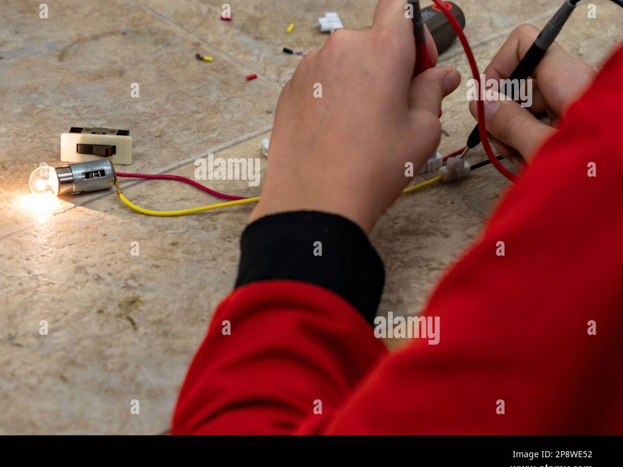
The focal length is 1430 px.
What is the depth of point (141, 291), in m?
0.717
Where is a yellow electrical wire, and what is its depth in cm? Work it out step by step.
Location: (231, 203)
Edge pixels: (129, 207), (443, 176)
Apparent size = √((443 − 129)² + (207 − 176)²) = 316 px
True size ≈ 16.9 cm
Depth = focal length × true size ÷ apparent size = 1430 × 16.9 ÷ 316 = 76.5 cm
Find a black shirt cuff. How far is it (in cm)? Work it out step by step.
Location: (314, 257)
Edge pixels: (242, 236), (382, 276)
Apparent size = √((382 − 242)² + (276 − 236)²) = 146 px
True size ≈ 5.9 cm
Depth = focal length × true size ÷ apparent size = 1430 × 5.9 ÷ 146 = 57.8 cm
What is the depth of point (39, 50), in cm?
91.0
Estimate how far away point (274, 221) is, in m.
0.595
